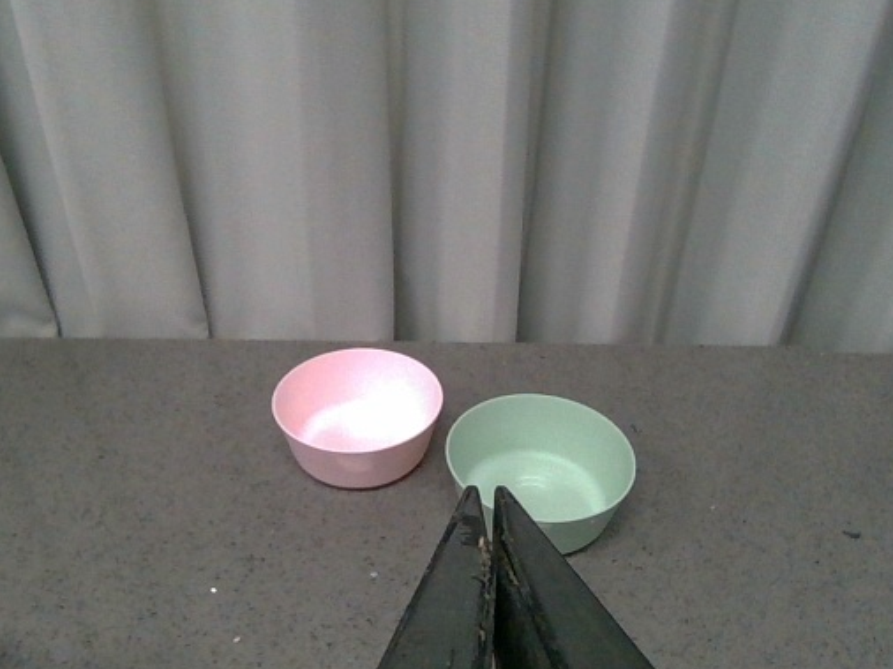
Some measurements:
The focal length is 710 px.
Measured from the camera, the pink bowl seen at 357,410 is 55 centimetres away.
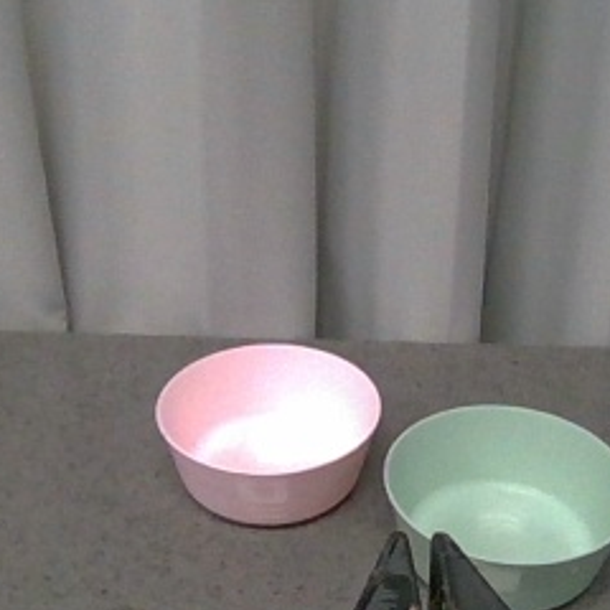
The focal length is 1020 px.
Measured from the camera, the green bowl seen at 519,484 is 54 centimetres away.
